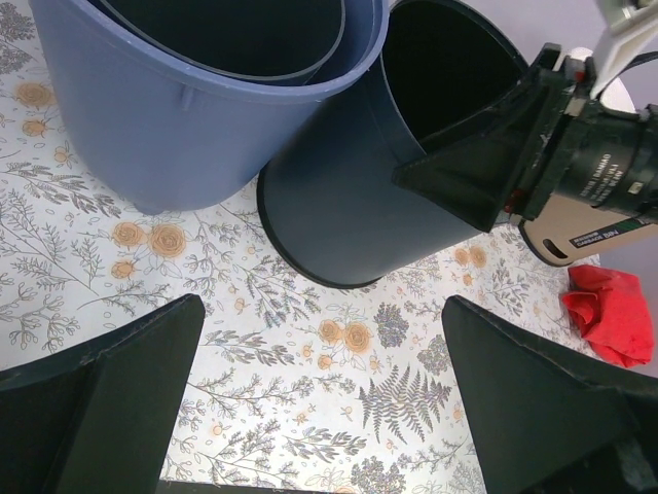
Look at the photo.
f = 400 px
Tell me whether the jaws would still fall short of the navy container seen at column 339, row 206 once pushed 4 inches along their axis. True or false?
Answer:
true
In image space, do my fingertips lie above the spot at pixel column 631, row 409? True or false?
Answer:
true
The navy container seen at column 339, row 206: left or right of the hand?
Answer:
right
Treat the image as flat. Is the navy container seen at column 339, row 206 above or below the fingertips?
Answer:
above
